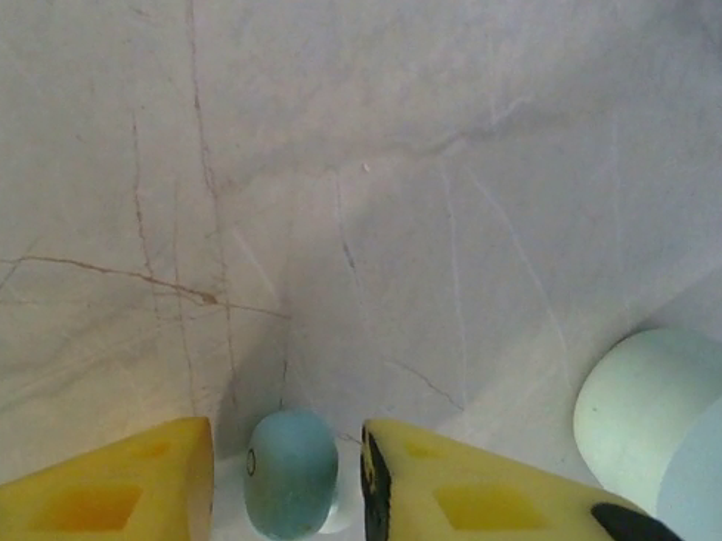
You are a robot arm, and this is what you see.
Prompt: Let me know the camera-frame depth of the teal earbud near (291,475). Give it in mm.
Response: 89

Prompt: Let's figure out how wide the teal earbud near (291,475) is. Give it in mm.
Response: 14

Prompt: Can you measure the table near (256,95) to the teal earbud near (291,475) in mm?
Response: 57

